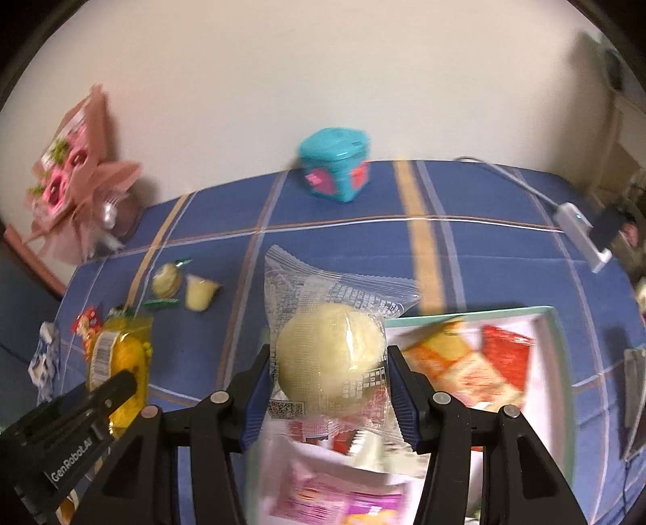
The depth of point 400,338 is 215 millimeters.
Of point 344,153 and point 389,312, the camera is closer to point 389,312.
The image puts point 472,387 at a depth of 145 millimeters.
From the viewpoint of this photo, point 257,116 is 323 millimeters away.
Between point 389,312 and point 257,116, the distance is 378 millimeters.
